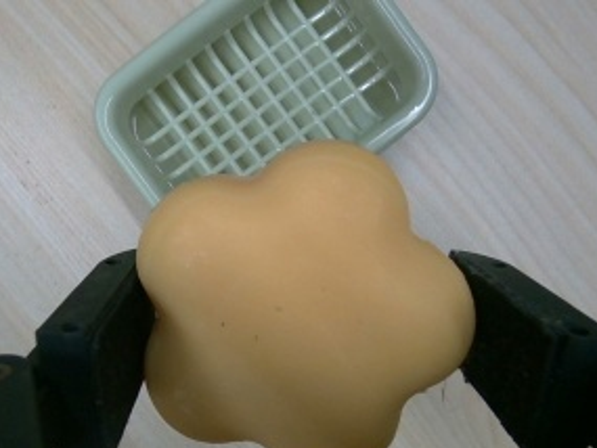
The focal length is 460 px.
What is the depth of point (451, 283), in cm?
7.2
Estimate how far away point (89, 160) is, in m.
0.207
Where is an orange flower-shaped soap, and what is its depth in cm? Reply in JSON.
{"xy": [313, 304], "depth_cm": 6.8}
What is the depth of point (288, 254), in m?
0.068
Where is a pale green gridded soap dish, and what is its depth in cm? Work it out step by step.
Pixel: (273, 74)
Opposite edges: (96, 122), (422, 44)
Span in pixels = √((422 − 96)² + (122 − 44)²) = 335 px
Actual span ≈ 12.9 cm
Distance from the camera = focal length × actual span ÷ span in pixels = 460 × 12.9 ÷ 335 = 17.7 cm
